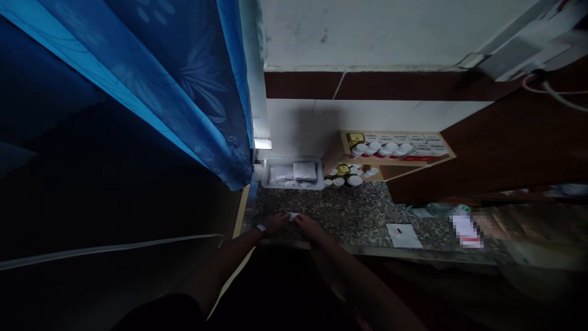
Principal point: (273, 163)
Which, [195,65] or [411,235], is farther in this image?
[411,235]

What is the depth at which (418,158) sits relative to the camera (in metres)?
0.453

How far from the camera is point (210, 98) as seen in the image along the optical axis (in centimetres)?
23.9

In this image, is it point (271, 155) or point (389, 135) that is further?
point (271, 155)

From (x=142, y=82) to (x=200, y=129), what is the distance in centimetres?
16.9

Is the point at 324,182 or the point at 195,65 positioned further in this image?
the point at 324,182

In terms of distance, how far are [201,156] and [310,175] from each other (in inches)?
17.92

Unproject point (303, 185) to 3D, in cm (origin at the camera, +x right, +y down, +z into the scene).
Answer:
(13.8, 13.1, 66.6)

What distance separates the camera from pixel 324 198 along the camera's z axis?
63.8 centimetres

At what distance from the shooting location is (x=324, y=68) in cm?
29.0

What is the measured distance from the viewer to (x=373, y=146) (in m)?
0.430

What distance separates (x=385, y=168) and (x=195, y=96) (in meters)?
0.801

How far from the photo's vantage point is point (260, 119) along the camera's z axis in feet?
1.783

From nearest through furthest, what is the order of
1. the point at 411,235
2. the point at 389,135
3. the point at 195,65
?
the point at 195,65, the point at 389,135, the point at 411,235

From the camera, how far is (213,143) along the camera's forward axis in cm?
48.4

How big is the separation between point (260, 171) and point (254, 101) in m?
0.383

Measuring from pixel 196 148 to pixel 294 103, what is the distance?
12.96 inches

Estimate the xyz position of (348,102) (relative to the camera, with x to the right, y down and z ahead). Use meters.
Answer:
(0.189, -0.205, 0.365)

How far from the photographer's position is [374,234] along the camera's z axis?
55.8cm

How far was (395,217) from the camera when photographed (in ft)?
1.945

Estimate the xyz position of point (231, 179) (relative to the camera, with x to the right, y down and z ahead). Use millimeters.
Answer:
(-219, 107, 756)

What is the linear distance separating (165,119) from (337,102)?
0.412 meters

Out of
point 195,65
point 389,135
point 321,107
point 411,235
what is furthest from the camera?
point 411,235
